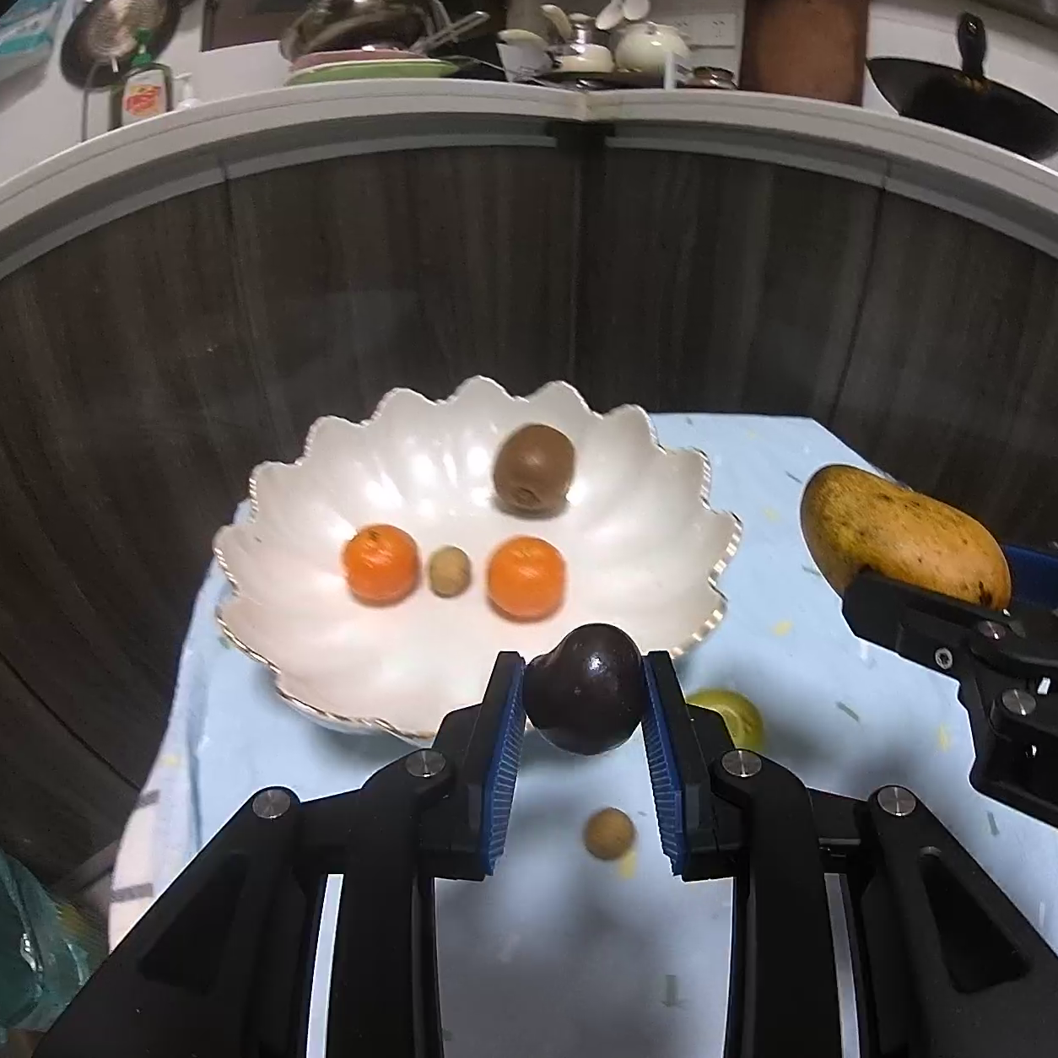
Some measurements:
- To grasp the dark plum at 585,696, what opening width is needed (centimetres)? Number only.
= 2.8
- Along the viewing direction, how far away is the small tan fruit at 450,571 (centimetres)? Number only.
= 28.6
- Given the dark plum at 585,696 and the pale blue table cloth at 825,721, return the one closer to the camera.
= dark plum
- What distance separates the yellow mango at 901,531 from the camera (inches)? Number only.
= 4.9
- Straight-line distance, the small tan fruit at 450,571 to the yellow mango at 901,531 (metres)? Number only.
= 0.230
